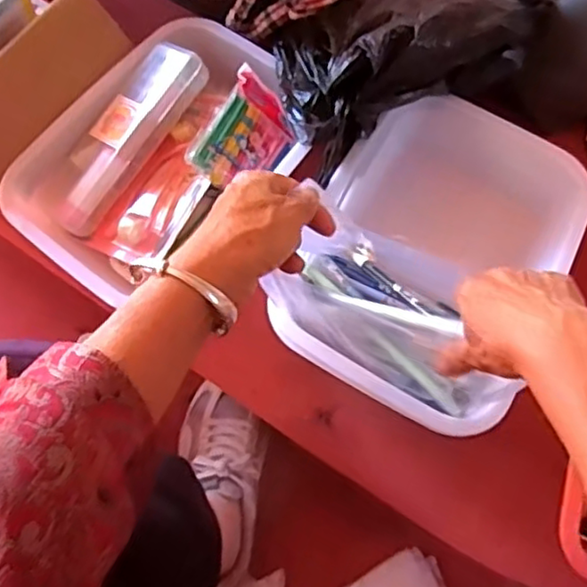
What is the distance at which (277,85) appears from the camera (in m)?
0.622

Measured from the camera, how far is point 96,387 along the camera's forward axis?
28.0cm

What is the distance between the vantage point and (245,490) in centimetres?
65.0

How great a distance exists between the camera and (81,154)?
62.9 cm

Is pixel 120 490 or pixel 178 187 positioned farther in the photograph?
pixel 178 187

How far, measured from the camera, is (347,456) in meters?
0.607

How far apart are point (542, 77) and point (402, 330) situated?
1.105 ft

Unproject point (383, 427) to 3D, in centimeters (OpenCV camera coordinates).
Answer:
(7.8, 11.5, 58.2)

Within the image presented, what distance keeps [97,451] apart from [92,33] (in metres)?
0.489

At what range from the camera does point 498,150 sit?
659 millimetres

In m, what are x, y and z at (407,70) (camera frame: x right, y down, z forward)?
(0.098, -0.191, 0.538)

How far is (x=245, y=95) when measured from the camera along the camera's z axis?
0.614 meters

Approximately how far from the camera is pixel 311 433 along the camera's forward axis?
615mm

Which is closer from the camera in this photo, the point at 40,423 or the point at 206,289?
the point at 40,423

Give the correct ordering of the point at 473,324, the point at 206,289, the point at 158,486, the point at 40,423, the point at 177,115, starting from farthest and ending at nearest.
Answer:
the point at 177,115, the point at 158,486, the point at 473,324, the point at 206,289, the point at 40,423

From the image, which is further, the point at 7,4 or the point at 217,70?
the point at 217,70

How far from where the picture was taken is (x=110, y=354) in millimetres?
293

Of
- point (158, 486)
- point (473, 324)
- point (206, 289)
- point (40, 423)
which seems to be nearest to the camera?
point (40, 423)

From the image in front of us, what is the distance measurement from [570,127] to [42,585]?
65.2cm

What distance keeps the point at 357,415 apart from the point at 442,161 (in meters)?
0.292

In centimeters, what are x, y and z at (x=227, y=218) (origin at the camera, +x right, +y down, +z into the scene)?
(-3.6, -4.1, 34.4)

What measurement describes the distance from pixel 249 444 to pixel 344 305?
24.7 cm

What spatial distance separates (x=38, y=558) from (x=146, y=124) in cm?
44.8
